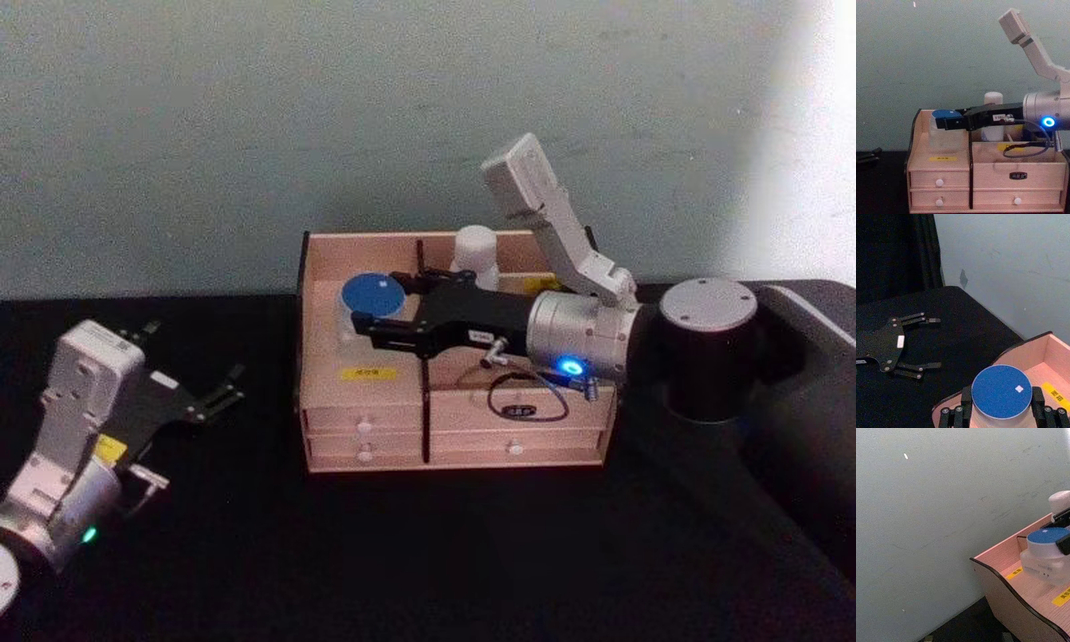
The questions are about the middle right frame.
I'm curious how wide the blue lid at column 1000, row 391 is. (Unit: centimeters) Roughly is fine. 5 cm
